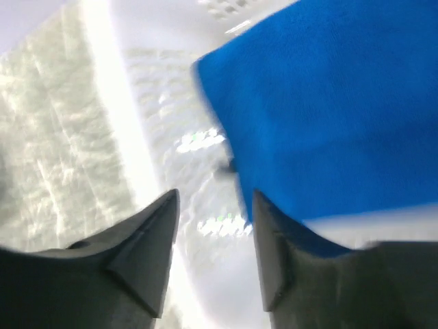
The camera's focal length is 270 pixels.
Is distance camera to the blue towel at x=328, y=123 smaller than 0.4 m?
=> yes
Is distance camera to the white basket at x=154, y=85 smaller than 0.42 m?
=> yes
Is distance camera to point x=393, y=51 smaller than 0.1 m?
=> no
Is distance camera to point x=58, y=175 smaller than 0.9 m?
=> yes
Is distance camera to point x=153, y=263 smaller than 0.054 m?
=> no
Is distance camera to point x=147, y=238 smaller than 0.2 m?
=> yes
